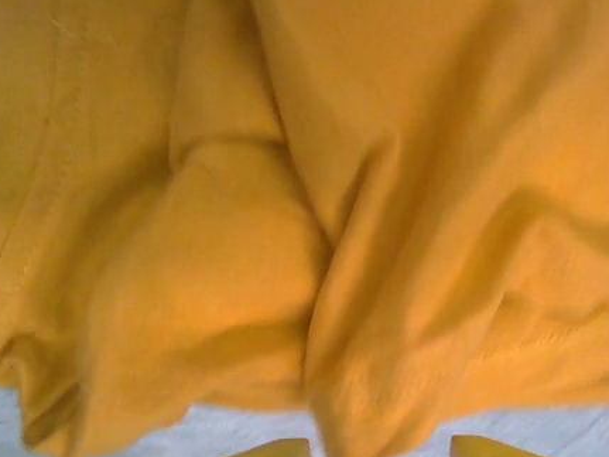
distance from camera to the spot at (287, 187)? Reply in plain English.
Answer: Roughly 14.4 centimeters from the viewpoint.
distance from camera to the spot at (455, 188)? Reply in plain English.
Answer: Roughly 14.4 centimeters from the viewpoint.
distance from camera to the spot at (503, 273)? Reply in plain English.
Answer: Roughly 14.8 centimeters from the viewpoint.
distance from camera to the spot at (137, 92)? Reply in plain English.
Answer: Roughly 14.2 centimeters from the viewpoint.
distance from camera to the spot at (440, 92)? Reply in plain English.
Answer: Roughly 14.7 centimeters from the viewpoint.
